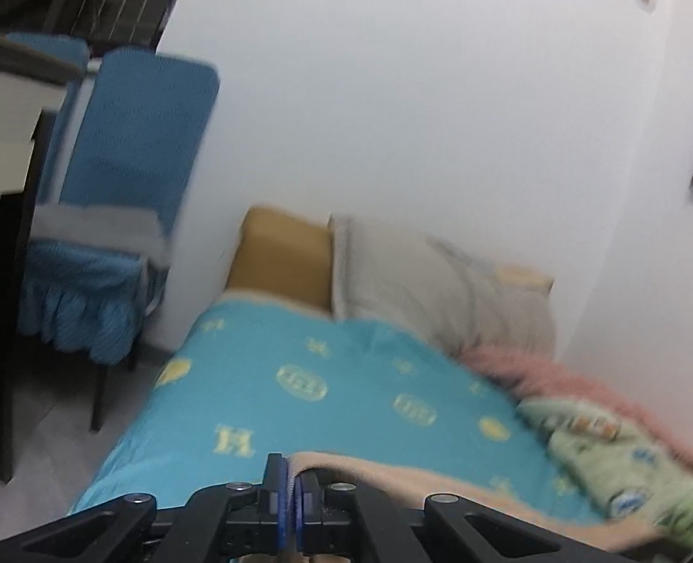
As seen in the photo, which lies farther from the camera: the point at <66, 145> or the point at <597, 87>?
Of the pair the point at <66, 145> and the point at <597, 87>, the one farther out is the point at <597, 87>.
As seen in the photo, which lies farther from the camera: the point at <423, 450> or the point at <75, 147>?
Of the pair the point at <423, 450> and the point at <75, 147>, the one farther out is the point at <75, 147>.
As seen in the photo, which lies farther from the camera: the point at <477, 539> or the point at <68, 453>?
Of the pair the point at <477, 539> and the point at <68, 453>, the one farther out is the point at <68, 453>.
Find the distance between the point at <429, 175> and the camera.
Looking through the camera, the point at <429, 175> is about 126.8 centimeters away.
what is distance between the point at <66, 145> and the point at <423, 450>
Taking depth into account, the point at <66, 145> and the point at <423, 450> are 119.3 centimeters apart.
